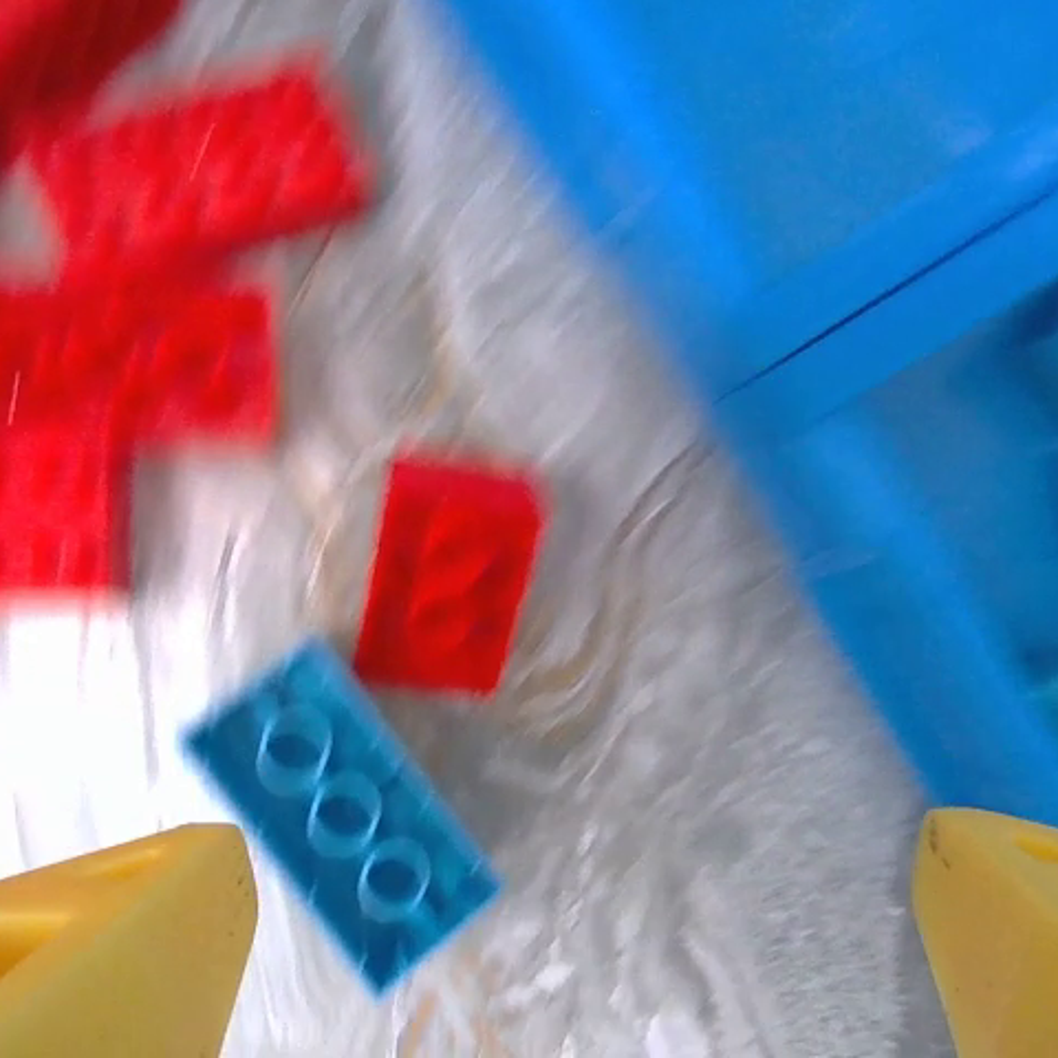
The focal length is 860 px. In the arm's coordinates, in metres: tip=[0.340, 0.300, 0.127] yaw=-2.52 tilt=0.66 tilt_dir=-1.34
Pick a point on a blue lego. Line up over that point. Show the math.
Blue lego: pixel (303, 754)
Spot straight below the gripper: (448, 764)
Error right in the picture: about -0.031 m
Error up in the picture: about 0.005 m
Picture right, in the arm's axes = (cos(yaw), sin(yaw)) = (cos(-2.52), sin(-2.52)) = (-0.813, -0.582)
Picture up, in the arm's axes = (-sin(yaw), cos(yaw)) = (0.582, -0.813)
Move = error right * picture right + error up * picture up = -0.031 * (-0.813, -0.582) + 0.005 * (0.582, -0.813) = (0.028, 0.014) m
Target = tip + move = (0.340, 0.300) + (0.028, 0.014) = (0.368, 0.314) m
Distance to move = sqrt(0.028^2 + 0.014^2) = 0.031 m
Lined up already (within 0.02 m)? 0.031 >= 0.02, so no
